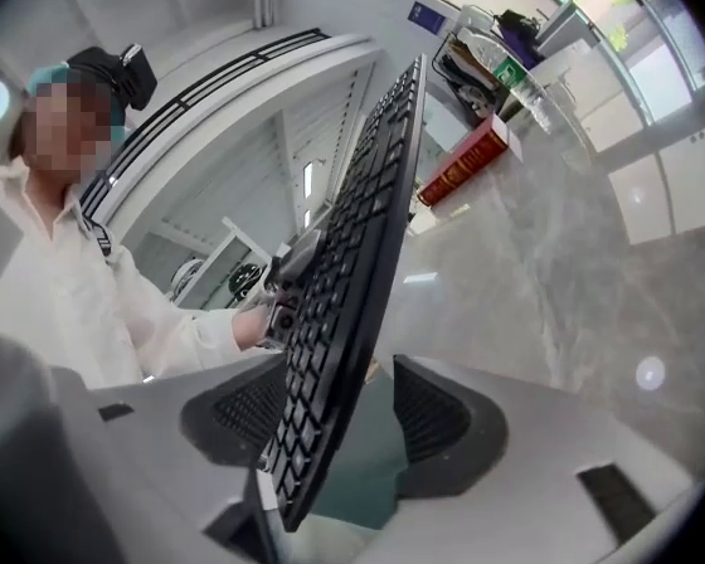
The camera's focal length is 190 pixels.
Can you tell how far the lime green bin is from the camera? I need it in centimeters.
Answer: This image doesn't seem to have a lime green bin in it.
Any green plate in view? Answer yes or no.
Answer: no
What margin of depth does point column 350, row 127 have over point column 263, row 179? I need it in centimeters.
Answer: 69cm
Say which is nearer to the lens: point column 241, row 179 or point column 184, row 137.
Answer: point column 184, row 137
